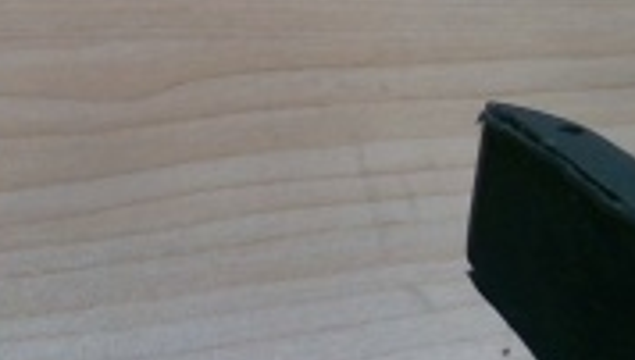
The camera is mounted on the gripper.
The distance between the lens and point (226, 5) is 201 mm.
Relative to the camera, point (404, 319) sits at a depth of 167 mm.
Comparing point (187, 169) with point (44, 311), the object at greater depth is point (187, 169).
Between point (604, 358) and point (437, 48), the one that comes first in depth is point (604, 358).
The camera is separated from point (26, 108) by 169 mm.
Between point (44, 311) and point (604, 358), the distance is 100 mm.
